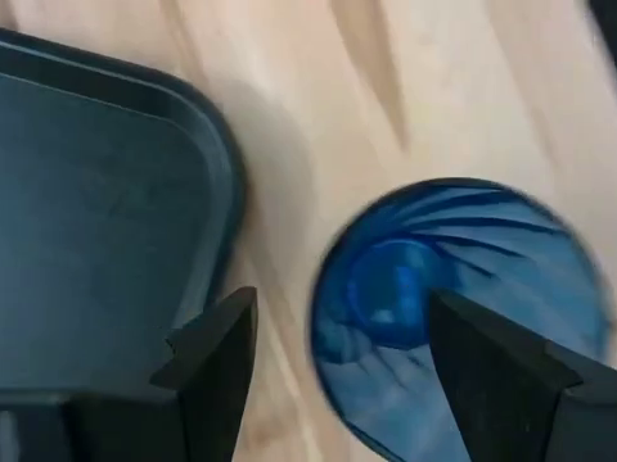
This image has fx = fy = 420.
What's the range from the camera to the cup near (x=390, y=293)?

23.3 cm

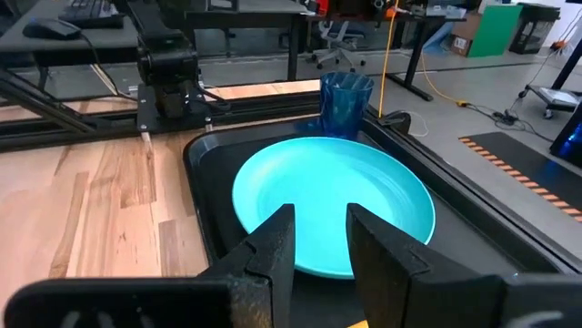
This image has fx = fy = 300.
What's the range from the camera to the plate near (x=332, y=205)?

40.2 cm

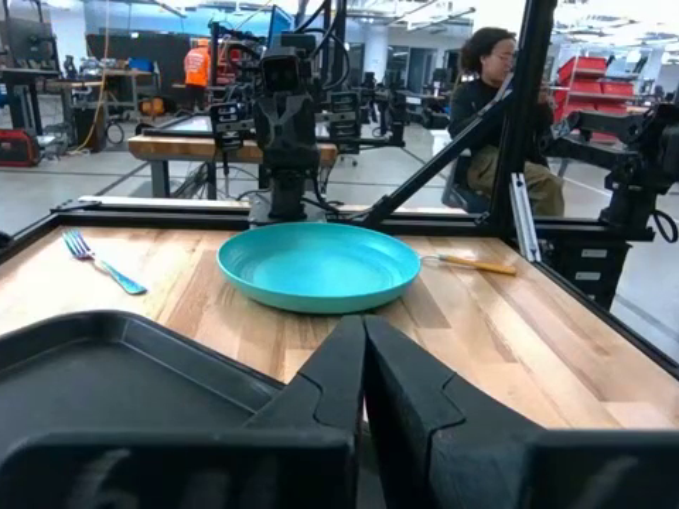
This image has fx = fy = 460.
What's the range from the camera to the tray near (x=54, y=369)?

37.5 cm

